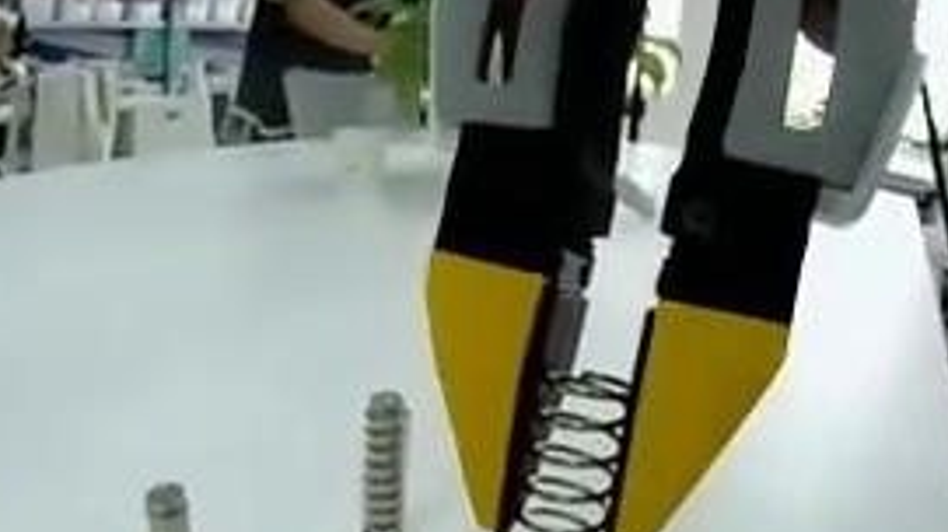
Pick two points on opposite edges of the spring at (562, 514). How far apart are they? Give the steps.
True size: about 1.6 cm
Edge pixels: (521, 507), (610, 524)
Size in the image = sqrt((610 - 521)^2 + (524 - 507)^2) = 91 px
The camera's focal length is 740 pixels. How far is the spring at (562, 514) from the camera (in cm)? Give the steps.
Distance from the camera = focal length * true size / size in the image = 740 * 1.6 / 91 = 13.0 cm
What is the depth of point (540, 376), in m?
0.117
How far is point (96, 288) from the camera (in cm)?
47.7
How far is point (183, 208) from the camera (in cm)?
75.9
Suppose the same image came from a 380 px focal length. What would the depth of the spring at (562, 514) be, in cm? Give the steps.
Distance from the camera = focal length * true size / size in the image = 380 * 1.6 / 91 = 6.7 cm
